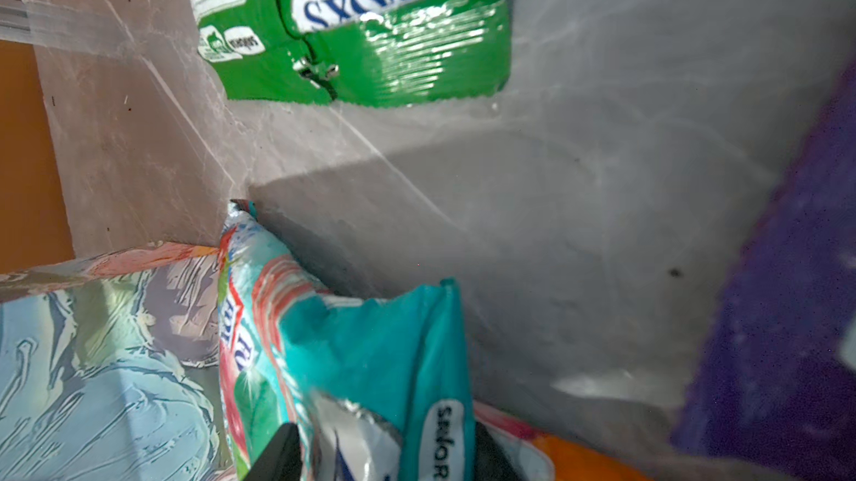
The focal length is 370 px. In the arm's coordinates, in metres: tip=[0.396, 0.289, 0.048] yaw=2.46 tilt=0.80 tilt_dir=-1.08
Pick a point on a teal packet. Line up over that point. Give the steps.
Teal packet: at (396, 475)
Spot straight below the gripper: (374, 441)
Offset right in the picture ≈ 0.017 m
Offset up in the picture ≈ 0.009 m (measured parallel to the ground, though from here the point appears below the landing spot)
Picture right, in the arm's axes = (cos(yaw), sin(yaw)) = (cos(2.46), sin(2.46)) = (-0.777, 0.630)
Picture up, in the arm's axes = (-sin(yaw), cos(yaw)) = (-0.630, -0.777)
Move = offset right * picture right + offset up * picture up = 0.017 * (-0.777, 0.630) + 0.009 * (-0.630, -0.777) = (-0.019, 0.004) m
Target = tip + move = (0.396, 0.289) + (-0.019, 0.004) = (0.377, 0.293) m
Distance to move = sqrt((-0.019)^2 + 0.004^2) = 0.019 m
Lined up already (within 0.02 m)? 0.019 < 0.02, so yes
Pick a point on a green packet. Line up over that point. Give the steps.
Green packet: at (353, 6)
Spot straight below the gripper: (374, 441)
Offset right in the picture ≈ -0.017 m
Offset up in the picture ≈ 0.102 m
Picture right, in the arm's axes = (cos(yaw), sin(yaw)) = (cos(2.46), sin(2.46)) = (-0.777, 0.630)
Picture up, in the arm's axes = (-sin(yaw), cos(yaw)) = (-0.630, -0.777)
Move = offset right * picture right + offset up * picture up = -0.017 * (-0.777, 0.630) + 0.102 * (-0.630, -0.777) = (-0.051, -0.090) m
Target = tip + move = (0.396, 0.289) + (-0.051, -0.090) = (0.345, 0.199) m
Distance to move = sqrt((-0.051)^2 + (-0.090)^2) = 0.103 m
Lined up already (within 0.02 m)? 0.103 >= 0.02, so no
